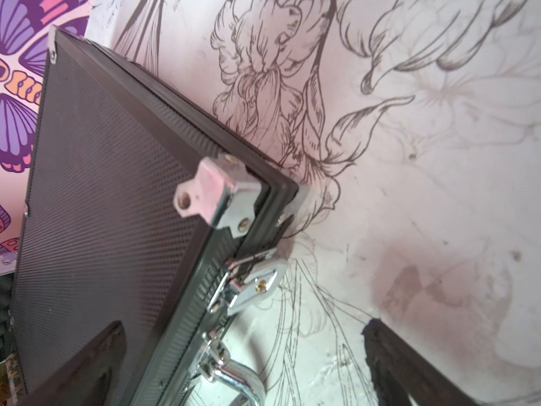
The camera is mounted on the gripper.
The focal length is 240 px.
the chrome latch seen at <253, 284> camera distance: 0.110 metres
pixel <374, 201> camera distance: 0.112 metres
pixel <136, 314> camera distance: 0.108 metres
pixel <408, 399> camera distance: 0.088 metres
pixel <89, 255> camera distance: 0.135 metres
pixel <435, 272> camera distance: 0.102 metres
